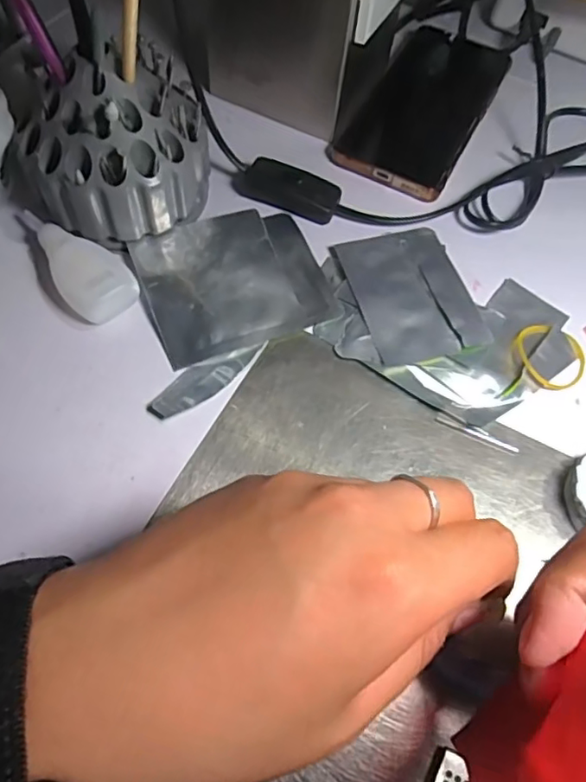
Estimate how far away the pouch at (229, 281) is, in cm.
32.2
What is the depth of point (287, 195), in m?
0.342
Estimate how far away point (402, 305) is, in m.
0.323
